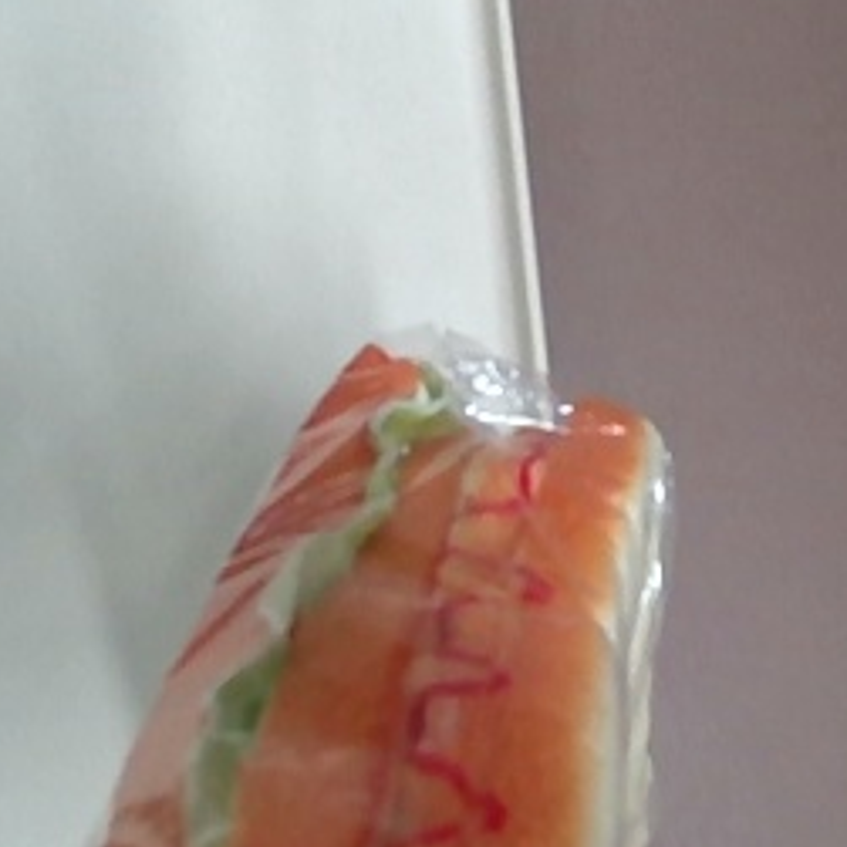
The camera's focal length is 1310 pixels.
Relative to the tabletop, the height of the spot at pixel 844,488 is 0.0cm.
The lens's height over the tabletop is 34.0cm.
